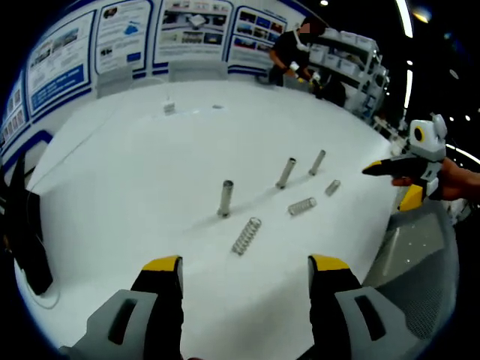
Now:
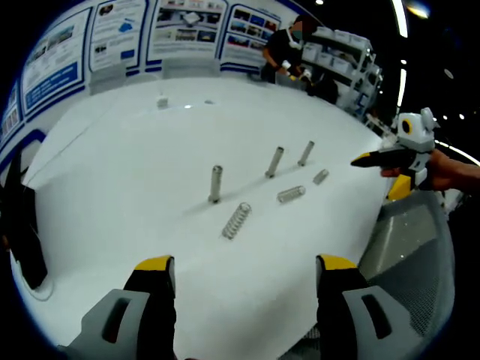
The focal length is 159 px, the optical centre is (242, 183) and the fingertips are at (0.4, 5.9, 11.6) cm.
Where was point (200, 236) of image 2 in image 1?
[209, 252]
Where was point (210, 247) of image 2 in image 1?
[220, 262]
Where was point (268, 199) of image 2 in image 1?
[278, 212]
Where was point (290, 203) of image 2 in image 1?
[301, 216]
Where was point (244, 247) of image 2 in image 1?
[253, 263]
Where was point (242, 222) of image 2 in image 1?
[252, 237]
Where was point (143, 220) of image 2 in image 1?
[150, 232]
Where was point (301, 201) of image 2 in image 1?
[312, 213]
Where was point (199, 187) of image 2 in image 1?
[208, 199]
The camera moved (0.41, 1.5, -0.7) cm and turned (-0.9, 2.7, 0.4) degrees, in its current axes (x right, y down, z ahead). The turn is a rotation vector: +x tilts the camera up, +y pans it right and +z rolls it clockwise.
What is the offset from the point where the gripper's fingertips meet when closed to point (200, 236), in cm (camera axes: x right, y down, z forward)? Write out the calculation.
In image 1: (209, 252)
Lens distortion: too large to triangulate
Depth by eye ≈ 17.8 cm
Right of the camera ≈ -5.0 cm
Down from the camera ≈ 6.3 cm
Offset = (right, down, depth) - fingertips = (-5.0, 6.3, 17.8) - (0.4, 5.9, 11.6) = (-5.4, 0.4, 6.2) cm
Between the fingers? no
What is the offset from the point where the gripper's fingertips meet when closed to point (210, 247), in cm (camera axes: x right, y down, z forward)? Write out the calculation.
In image 1: (220, 262)
Lens distortion: too large to triangulate
Depth by eye ≈ 17.1 cm
Right of the camera ≈ -3.7 cm
Down from the camera ≈ 7.4 cm
Offset = (right, down, depth) - fingertips = (-3.7, 7.4, 17.1) - (0.4, 5.9, 11.6) = (-4.1, 1.5, 5.5) cm
Between the fingers? no
